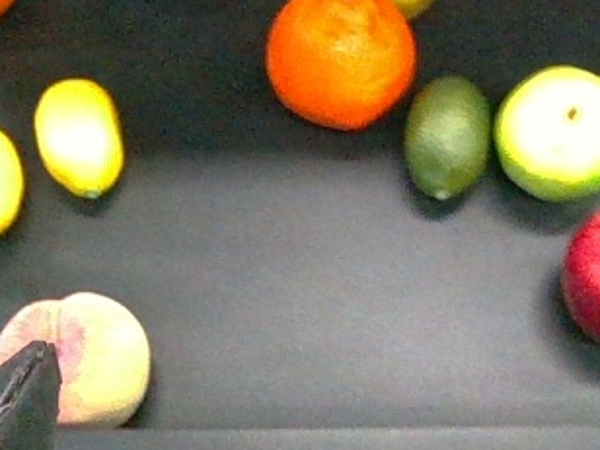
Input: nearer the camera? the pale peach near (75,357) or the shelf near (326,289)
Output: pale peach
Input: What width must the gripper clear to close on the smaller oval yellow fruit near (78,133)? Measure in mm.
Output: 55
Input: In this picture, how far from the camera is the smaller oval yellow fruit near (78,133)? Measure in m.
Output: 0.501
